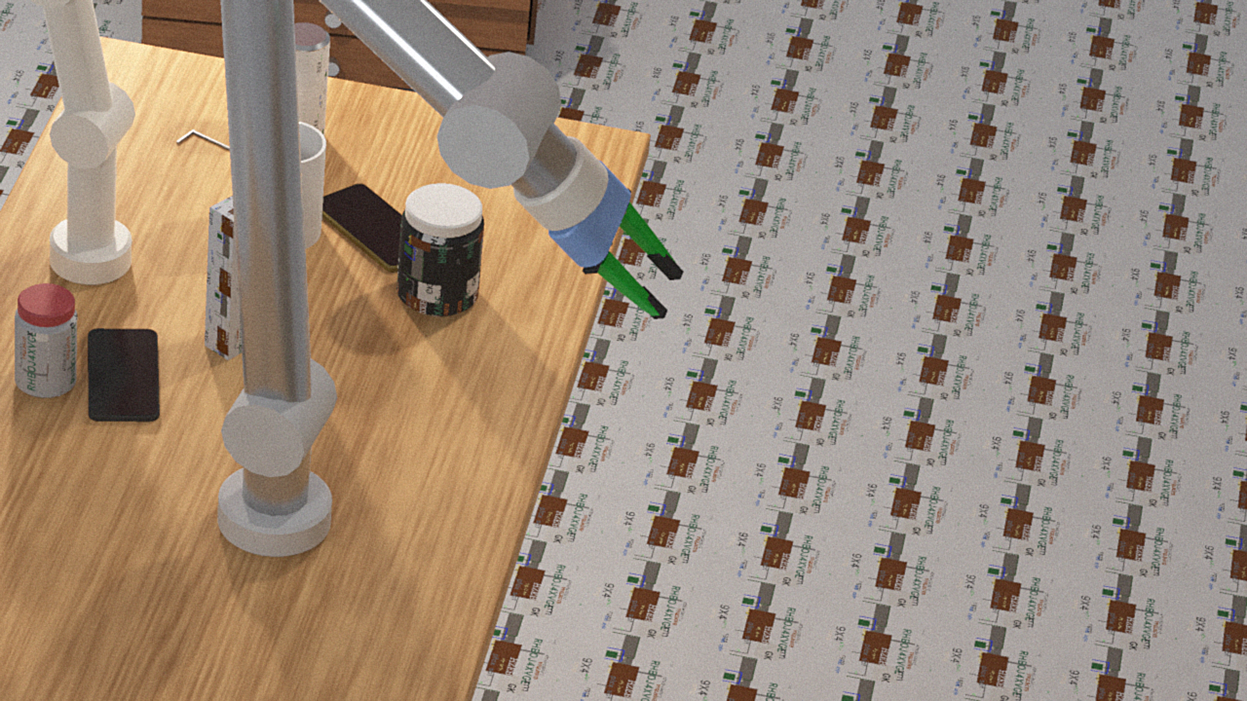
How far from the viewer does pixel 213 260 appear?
13.929 feet

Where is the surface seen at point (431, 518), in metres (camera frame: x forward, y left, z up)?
(4.131, 0.185, -0.162)

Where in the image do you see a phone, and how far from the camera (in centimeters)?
(365, 222), 449.7 centimeters

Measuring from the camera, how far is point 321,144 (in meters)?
4.433

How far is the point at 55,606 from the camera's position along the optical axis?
13.062 feet

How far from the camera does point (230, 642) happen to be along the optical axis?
396.3cm

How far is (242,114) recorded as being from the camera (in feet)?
12.466

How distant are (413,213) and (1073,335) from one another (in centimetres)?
189.7

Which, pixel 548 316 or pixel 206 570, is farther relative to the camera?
pixel 548 316

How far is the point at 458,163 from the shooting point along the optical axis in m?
3.639

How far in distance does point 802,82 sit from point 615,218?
2.778 metres

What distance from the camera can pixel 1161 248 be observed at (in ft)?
20.396

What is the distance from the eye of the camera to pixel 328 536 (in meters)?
4.095

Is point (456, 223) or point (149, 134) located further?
point (149, 134)

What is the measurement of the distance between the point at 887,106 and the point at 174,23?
107.0 centimetres

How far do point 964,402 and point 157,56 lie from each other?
61.67 inches

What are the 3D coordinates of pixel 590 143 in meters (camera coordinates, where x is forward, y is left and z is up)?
(4.665, 0.035, 0.225)

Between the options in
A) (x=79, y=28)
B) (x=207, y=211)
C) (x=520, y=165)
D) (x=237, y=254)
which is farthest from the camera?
(x=207, y=211)
